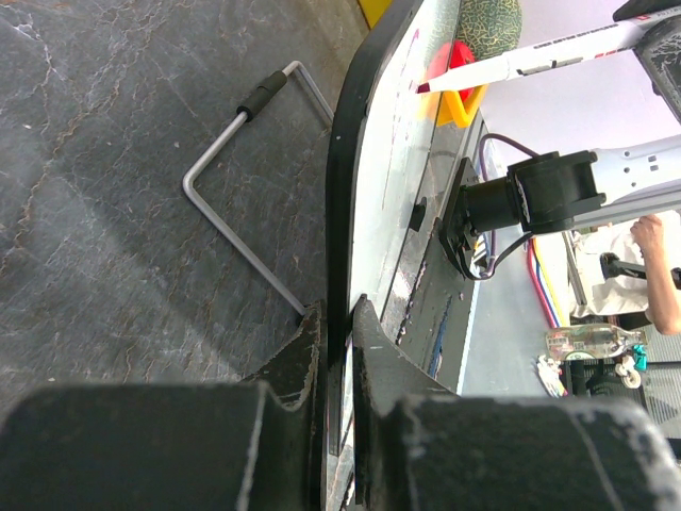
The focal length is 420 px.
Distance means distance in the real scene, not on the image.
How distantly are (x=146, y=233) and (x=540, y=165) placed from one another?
0.412 m

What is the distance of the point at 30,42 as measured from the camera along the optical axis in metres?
0.158

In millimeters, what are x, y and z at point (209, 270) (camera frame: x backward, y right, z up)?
(-207, -69, -7)

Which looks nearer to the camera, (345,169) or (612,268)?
(345,169)

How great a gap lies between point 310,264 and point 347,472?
134 millimetres

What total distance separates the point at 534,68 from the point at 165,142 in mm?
164

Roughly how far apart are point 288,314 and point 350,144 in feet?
0.558

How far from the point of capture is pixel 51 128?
15.9 centimetres

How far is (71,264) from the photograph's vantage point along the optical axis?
156 millimetres

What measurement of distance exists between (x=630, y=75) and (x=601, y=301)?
983 millimetres

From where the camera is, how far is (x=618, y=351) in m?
0.757

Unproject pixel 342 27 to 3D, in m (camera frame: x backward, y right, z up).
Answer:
(-0.375, -0.005, 0.207)

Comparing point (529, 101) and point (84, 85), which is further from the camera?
point (529, 101)

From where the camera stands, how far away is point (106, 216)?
0.557 feet

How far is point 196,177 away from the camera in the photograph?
0.693ft

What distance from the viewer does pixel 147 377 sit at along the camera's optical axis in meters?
0.171

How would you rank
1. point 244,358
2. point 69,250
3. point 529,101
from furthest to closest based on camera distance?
point 529,101 → point 244,358 → point 69,250

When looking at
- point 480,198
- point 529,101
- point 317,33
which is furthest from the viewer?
point 529,101

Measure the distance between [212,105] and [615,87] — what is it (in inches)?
27.60

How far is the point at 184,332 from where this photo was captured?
189mm

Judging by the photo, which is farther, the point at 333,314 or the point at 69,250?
the point at 69,250

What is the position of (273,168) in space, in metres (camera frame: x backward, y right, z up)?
(-0.262, -0.046, 0.055)

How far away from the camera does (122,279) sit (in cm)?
17.1
